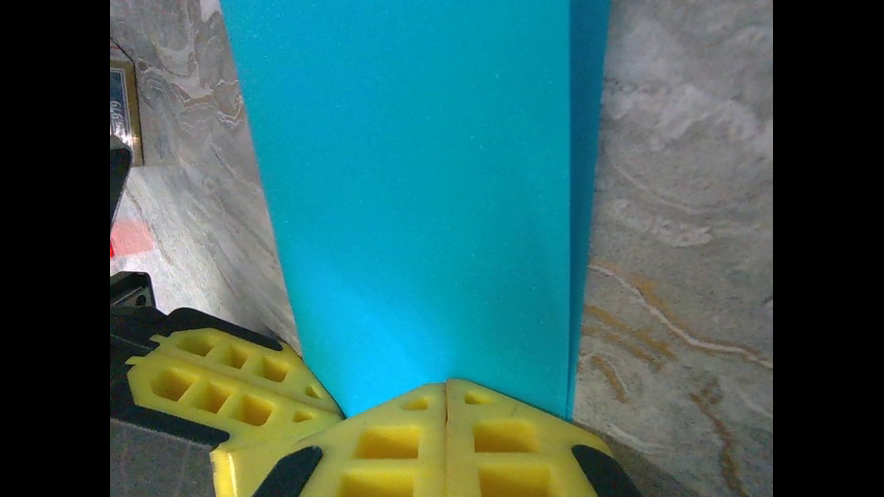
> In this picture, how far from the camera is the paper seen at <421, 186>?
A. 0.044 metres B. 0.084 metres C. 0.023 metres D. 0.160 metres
B. 0.084 metres
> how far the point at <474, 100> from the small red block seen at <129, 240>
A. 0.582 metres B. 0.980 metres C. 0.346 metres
C. 0.346 metres
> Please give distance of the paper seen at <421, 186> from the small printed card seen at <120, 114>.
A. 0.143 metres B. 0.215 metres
B. 0.215 metres
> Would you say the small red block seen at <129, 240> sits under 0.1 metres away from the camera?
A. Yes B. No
B. No
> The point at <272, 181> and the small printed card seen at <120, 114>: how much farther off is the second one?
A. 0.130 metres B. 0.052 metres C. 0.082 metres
C. 0.082 metres
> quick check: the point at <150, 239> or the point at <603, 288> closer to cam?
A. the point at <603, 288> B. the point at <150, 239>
A. the point at <603, 288>
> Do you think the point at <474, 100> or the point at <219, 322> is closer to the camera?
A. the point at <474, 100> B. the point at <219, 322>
A. the point at <474, 100>
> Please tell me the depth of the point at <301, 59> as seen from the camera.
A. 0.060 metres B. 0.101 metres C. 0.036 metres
B. 0.101 metres
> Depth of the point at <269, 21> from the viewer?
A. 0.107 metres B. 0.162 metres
A. 0.107 metres
